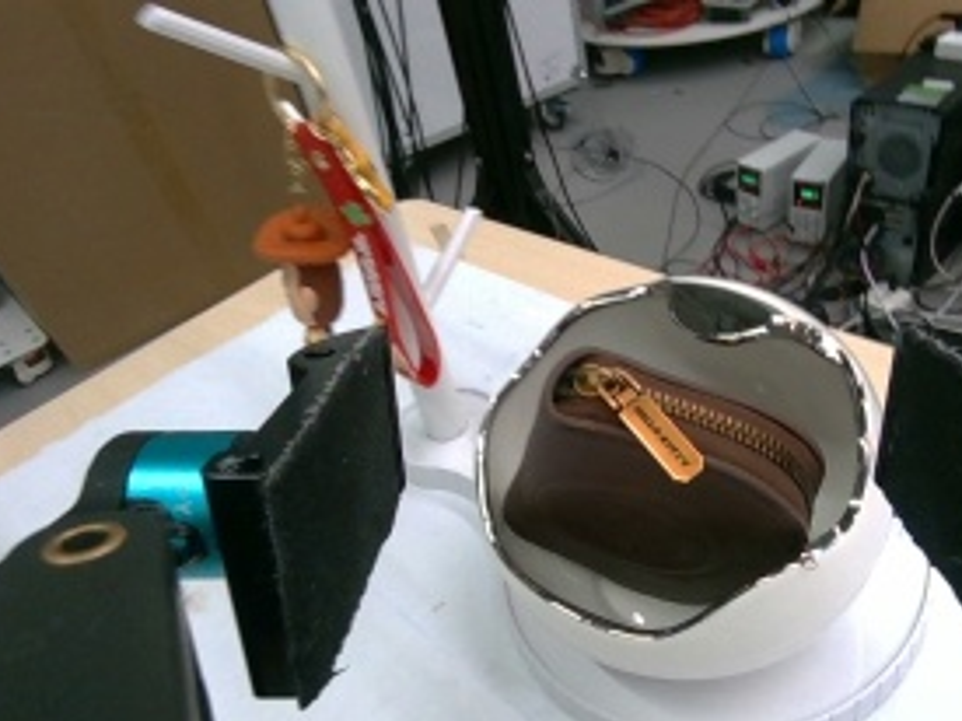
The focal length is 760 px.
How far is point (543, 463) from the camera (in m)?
0.214
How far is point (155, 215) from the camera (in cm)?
165.7
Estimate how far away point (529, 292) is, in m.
0.480
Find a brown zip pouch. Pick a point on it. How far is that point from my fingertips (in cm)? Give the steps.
Where the fingertips would meet: at (640, 463), depth ≈ 11.2 cm
Brown zip pouch: at (666, 481), depth ≈ 19.5 cm
Ahead = object depth - fingertip depth = 19.5 - 11.2 = 8.3 cm
Right of the fingertips ≈ 1.3 cm
Down from the fingertips ≈ 0.9 cm
Distance = sqrt(ahead^2 + right^2 + down^2) = sqrt(8.3^2 + 1.3^2 + 0.9^2) = 8.4 cm
